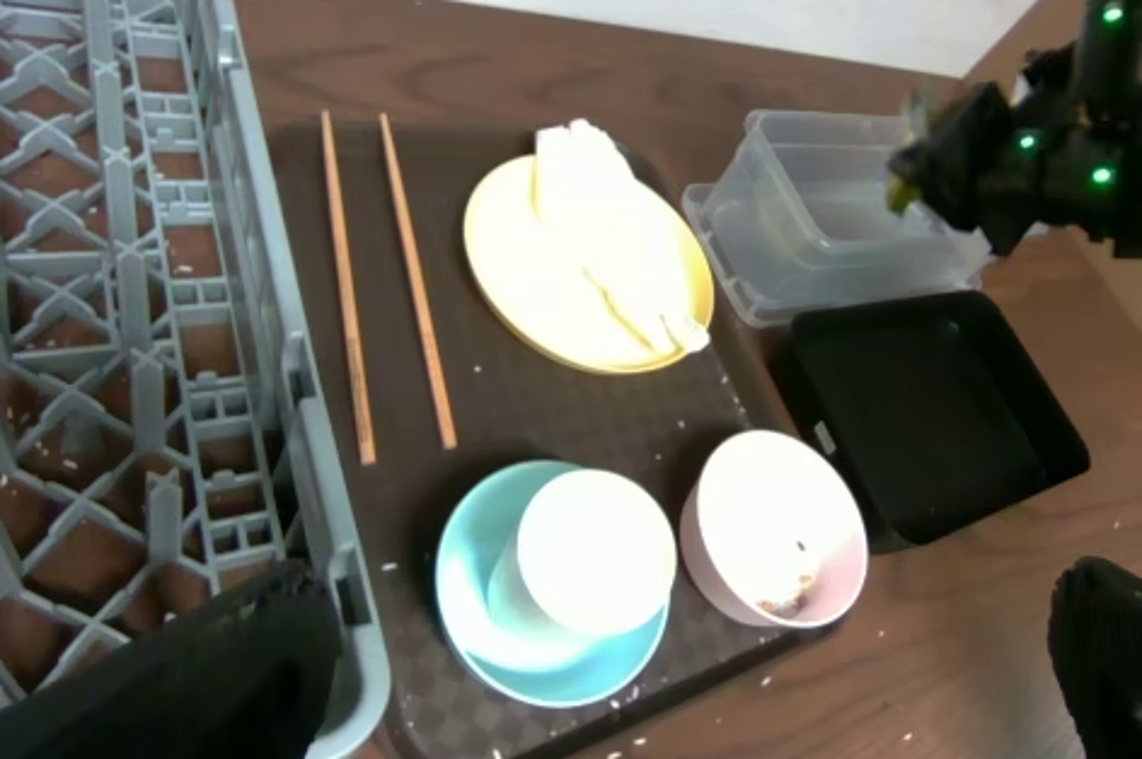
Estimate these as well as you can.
- If a hand at the photo's centre retreats from the grey dish rack seen at (122, 458), does it go right or left? Return JSON.
- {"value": "right"}
- To move the grey dish rack seen at (122, 458) away from the middle of the image, do I slide it left or right? Return JSON.
- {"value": "left"}
